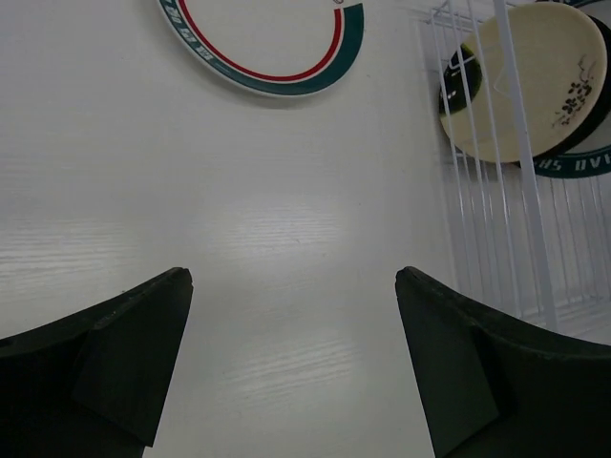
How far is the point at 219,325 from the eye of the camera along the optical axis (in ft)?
0.963

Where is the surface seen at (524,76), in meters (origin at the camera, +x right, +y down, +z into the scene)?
(0.214, -0.156, 0.366)

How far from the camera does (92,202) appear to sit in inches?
10.46

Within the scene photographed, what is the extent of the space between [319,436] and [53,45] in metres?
0.369

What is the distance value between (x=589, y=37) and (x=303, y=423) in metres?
0.413

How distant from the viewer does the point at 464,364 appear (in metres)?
0.088

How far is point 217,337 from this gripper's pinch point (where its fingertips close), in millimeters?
169

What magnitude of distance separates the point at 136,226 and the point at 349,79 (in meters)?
0.250

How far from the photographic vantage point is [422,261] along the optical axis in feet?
1.278

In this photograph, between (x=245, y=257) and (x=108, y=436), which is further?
(x=245, y=257)

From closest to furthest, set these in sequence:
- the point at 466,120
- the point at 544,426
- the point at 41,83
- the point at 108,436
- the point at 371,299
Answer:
the point at 544,426, the point at 108,436, the point at 41,83, the point at 371,299, the point at 466,120

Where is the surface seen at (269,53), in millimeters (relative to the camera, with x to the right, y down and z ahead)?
(-35, -164, 337)

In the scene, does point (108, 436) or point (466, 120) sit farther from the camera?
point (466, 120)

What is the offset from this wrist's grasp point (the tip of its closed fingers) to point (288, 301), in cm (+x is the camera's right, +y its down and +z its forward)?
(-1.1, 4.2, 17.2)

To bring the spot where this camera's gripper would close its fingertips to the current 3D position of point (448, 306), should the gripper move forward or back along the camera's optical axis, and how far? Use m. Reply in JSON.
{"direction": "back", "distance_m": 0.049}

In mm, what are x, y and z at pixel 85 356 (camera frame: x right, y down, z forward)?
(-49, 27, 82)

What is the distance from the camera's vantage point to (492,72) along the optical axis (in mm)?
388

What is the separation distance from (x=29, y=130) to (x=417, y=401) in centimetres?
39.9

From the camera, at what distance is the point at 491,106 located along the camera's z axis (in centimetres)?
35.3

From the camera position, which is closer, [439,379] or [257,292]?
[439,379]

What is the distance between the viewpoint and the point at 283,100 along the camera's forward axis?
34.3cm

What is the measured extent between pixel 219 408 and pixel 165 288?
0.198m

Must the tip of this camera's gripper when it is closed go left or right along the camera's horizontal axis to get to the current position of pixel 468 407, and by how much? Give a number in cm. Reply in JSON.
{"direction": "right", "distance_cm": 4.3}

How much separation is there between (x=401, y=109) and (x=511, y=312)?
0.884 ft

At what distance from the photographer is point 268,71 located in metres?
0.335

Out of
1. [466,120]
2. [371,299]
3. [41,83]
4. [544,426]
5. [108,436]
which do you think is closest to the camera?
[544,426]

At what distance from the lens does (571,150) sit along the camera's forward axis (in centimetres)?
38.0
